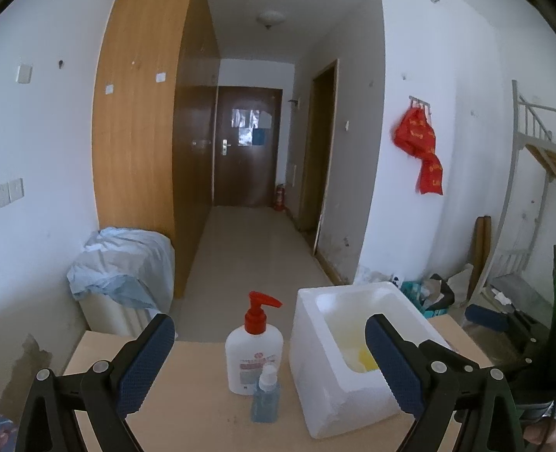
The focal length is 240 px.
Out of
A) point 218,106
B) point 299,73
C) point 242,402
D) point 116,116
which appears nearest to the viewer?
point 242,402

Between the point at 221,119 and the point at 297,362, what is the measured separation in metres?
3.77

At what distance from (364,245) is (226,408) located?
1.48 metres

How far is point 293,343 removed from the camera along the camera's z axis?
350 millimetres

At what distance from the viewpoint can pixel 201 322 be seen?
1411 mm

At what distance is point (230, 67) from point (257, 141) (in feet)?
4.48

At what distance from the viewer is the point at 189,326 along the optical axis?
1.37m

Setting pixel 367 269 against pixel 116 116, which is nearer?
pixel 116 116

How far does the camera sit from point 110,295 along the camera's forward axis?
3.126 feet

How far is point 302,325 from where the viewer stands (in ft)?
1.02

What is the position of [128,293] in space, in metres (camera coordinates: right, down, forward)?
(-0.739, 0.323, 0.982)

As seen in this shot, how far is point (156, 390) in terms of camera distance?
284 millimetres

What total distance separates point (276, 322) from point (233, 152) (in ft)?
9.57

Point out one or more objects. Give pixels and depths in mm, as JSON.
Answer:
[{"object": "small blue bottle", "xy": [266, 399], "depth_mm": 246}, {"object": "box", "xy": [322, 369], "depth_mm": 234}]

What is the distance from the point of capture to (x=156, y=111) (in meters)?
1.17

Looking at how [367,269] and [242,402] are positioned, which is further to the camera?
[367,269]

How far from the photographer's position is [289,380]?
13.69 inches

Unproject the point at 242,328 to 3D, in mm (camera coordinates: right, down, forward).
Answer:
(-43, 127, 276)
